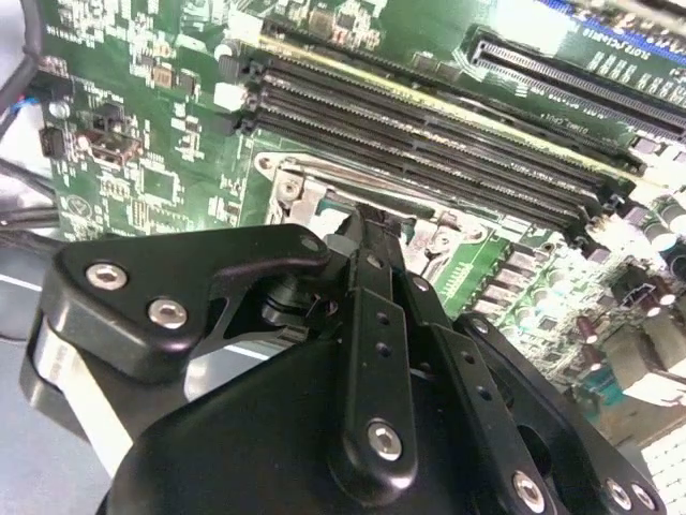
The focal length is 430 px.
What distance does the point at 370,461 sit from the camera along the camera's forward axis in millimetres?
58

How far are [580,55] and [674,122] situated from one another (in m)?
0.037

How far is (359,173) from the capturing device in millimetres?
172

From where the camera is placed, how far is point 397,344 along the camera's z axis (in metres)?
0.085

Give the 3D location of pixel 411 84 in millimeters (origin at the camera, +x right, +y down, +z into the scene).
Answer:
(24, -59, 145)

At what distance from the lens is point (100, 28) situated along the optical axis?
152 millimetres

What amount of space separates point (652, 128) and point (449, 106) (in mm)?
65

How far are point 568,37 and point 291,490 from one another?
14.9cm

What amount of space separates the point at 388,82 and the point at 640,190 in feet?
0.318

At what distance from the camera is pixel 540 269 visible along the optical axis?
0.629ft

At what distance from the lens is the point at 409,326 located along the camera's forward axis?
0.108 m

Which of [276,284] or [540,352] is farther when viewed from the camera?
[540,352]

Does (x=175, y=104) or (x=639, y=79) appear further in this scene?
(x=175, y=104)

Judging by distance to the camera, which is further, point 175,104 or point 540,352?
point 540,352

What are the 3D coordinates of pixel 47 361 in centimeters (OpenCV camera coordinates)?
(-5.0, 1.8, 7.2)

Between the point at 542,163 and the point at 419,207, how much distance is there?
49 millimetres

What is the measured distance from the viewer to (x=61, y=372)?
0.232 feet

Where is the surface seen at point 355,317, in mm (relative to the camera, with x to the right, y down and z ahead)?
(3, 13, 87)

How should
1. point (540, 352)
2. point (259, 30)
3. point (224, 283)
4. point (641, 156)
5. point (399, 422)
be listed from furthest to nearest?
point (540, 352) → point (641, 156) → point (259, 30) → point (224, 283) → point (399, 422)

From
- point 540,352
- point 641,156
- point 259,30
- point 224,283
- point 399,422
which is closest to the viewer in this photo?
point 399,422

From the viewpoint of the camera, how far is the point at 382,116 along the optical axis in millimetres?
156

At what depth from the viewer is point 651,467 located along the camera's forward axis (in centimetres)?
19.6

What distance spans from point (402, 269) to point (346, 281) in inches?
1.05
